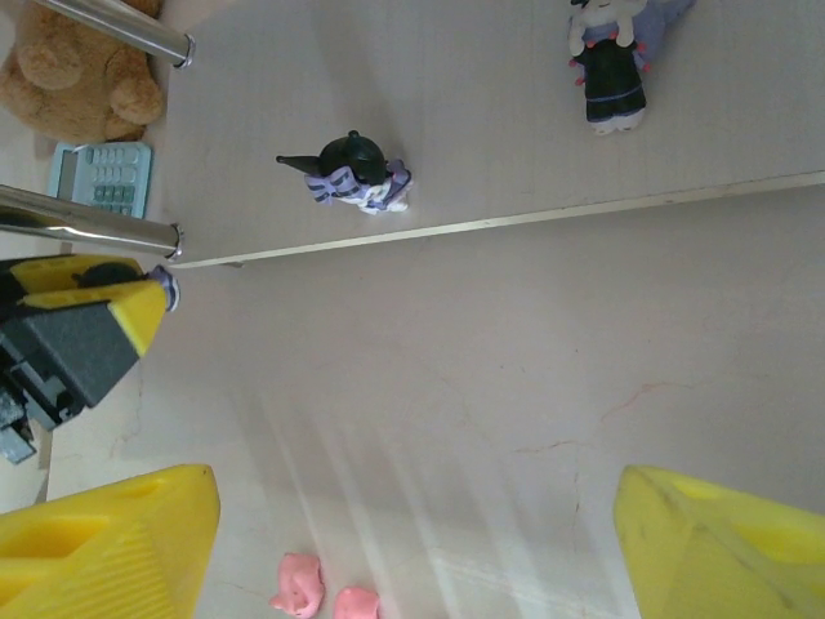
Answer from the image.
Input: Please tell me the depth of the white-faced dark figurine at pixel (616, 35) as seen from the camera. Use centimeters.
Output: 19.0
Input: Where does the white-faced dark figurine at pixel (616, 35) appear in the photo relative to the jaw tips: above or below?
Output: above
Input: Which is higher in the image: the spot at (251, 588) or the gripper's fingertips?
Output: the gripper's fingertips
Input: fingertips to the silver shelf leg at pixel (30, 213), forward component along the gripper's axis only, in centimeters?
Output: 23.9
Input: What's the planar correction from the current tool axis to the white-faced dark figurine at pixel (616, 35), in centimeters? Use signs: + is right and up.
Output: [7.5, 7.9]
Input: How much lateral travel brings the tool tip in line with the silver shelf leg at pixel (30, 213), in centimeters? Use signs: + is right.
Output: -24.4
